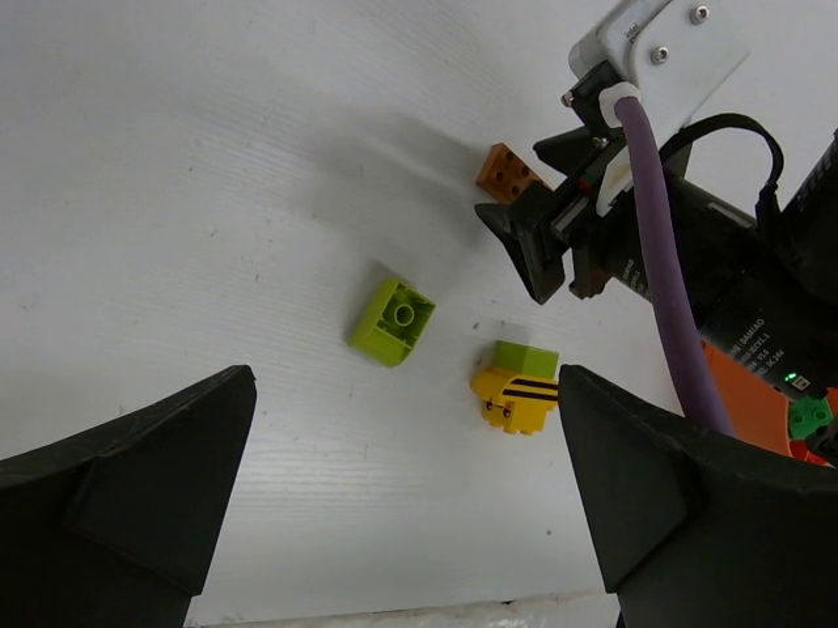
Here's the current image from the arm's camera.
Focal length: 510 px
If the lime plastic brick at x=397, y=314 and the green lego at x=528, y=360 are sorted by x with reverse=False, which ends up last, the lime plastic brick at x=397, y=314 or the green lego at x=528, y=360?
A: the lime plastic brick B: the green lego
B
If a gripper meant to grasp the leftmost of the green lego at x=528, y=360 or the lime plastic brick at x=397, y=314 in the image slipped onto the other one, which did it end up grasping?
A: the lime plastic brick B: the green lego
B
